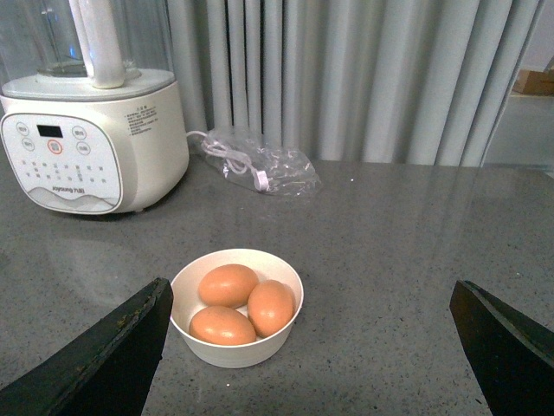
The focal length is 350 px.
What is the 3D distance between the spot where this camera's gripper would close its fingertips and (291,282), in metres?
0.228

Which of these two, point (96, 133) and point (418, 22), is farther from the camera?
point (418, 22)

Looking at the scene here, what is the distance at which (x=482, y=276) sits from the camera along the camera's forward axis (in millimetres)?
394

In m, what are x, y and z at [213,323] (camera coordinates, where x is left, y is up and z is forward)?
(0.052, -0.090, 0.278)

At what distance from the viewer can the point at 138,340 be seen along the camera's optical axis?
0.082m

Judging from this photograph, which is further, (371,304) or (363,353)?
(371,304)

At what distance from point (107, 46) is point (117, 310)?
0.398 m

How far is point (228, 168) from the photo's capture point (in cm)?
61.9

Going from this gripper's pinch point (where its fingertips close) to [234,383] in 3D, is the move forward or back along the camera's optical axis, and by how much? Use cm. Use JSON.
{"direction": "forward", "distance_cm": 17.6}

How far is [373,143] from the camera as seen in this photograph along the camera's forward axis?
2.262 ft

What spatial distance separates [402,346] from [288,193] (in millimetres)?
307

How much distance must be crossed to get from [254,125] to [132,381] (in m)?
0.638

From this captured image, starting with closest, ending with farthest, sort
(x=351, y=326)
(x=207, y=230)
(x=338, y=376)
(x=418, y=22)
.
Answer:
1. (x=338, y=376)
2. (x=351, y=326)
3. (x=207, y=230)
4. (x=418, y=22)

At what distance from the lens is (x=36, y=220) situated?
0.481 m

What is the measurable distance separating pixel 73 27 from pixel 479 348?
1.634 feet

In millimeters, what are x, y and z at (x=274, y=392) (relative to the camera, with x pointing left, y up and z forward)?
(2, -142, 270)

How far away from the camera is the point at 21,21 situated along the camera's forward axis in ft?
1.399

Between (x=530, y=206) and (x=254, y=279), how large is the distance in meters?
0.475

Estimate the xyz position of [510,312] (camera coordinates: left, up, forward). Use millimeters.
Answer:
(-56, -24, 83)

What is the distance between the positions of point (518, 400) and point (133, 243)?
17.12 inches

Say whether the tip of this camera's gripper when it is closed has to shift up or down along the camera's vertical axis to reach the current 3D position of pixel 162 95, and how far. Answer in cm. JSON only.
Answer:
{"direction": "up", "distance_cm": 17.9}

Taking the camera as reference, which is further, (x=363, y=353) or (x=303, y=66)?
(x=303, y=66)

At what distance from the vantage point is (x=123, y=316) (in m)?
0.080

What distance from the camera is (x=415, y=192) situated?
1.887 ft

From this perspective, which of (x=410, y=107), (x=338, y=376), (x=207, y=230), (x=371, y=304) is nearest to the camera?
(x=338, y=376)

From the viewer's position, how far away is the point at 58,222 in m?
0.477

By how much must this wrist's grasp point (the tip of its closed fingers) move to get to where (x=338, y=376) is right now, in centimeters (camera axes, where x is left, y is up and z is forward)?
(-4.3, -11.3, 18.2)
